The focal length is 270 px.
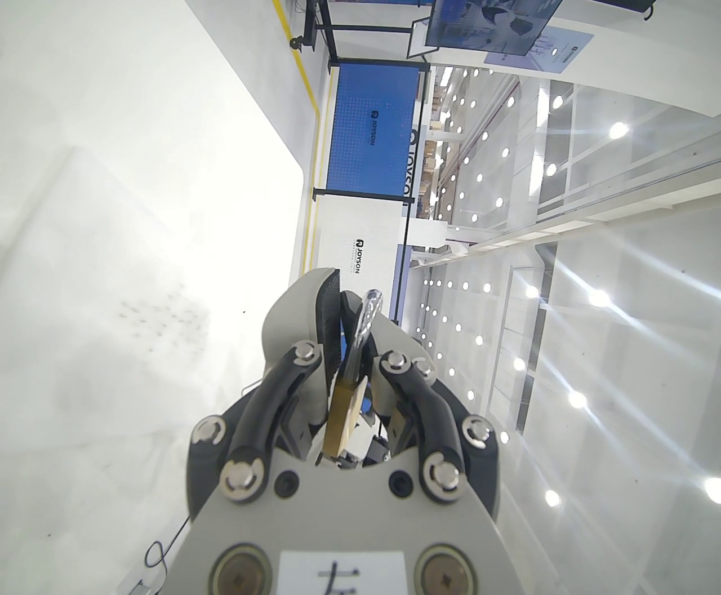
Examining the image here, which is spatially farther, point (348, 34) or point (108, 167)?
point (348, 34)

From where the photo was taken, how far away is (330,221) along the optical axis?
123.64 inches

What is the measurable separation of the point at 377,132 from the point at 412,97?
528 mm

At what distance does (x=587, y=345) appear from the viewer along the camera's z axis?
12.685 feet

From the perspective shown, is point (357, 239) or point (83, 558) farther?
point (357, 239)

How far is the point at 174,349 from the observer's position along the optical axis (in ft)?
0.97

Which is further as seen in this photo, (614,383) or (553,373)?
(553,373)

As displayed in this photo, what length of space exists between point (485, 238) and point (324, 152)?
4221 millimetres

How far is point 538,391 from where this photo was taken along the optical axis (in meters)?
4.58

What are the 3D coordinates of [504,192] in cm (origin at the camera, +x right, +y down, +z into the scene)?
(303.1, -205.1, 519.6)

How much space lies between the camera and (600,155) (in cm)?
360.6

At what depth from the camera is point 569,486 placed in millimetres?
3845

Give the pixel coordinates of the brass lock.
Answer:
(343, 412)

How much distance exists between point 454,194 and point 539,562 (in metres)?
7.52

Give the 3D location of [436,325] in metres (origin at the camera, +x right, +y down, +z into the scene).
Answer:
(2.341, 0.774, 7.321)

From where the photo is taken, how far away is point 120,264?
0.22 metres

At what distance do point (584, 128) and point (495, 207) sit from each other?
6.299 feet

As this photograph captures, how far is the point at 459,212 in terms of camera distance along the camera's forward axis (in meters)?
6.58
